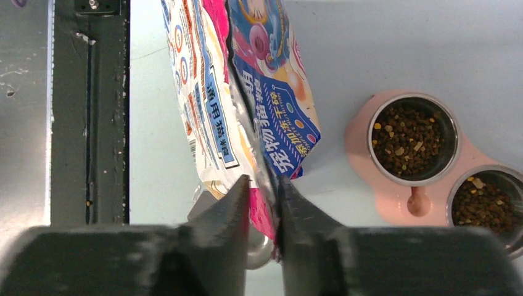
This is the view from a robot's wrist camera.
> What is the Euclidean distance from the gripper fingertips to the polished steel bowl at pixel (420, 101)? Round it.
Approximately 34 cm
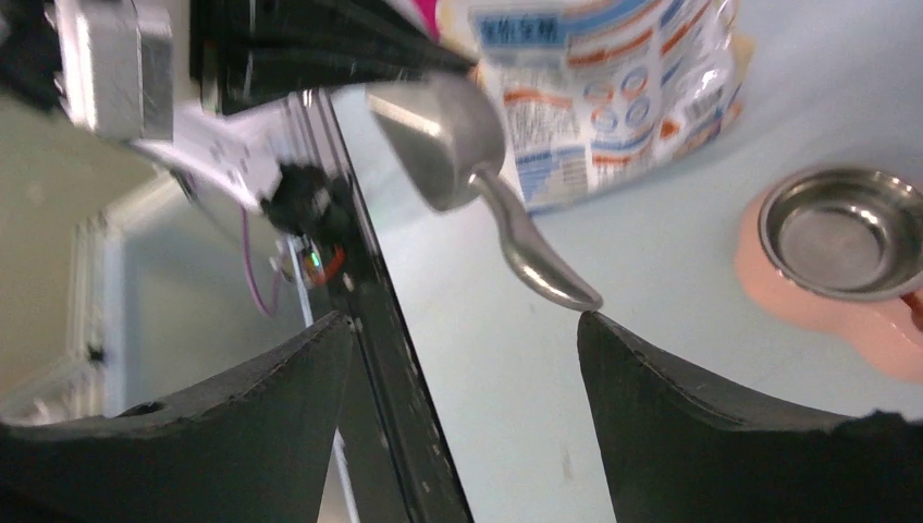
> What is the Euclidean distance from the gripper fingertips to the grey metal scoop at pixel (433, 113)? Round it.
Approximately 13 cm
